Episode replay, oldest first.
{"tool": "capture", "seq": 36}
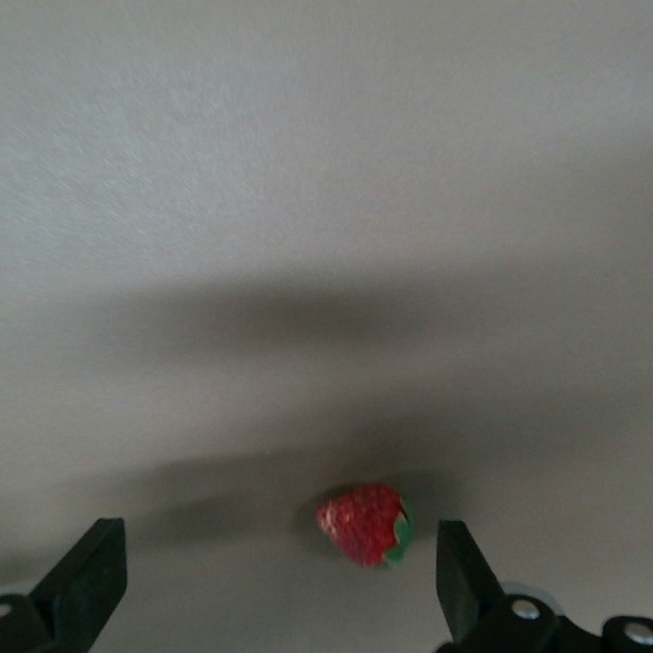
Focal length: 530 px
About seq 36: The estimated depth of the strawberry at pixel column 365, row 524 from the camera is 202 millimeters.
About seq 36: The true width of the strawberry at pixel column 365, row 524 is 33 millimeters.
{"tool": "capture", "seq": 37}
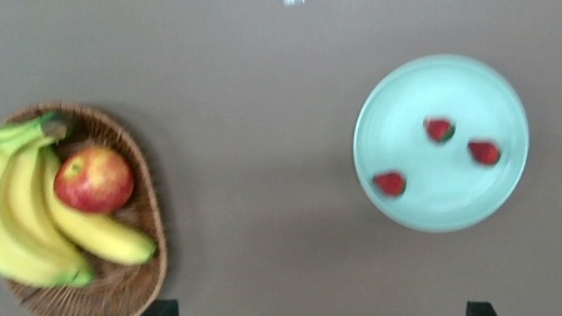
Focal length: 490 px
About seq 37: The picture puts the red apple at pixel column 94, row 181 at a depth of 517 millimeters.
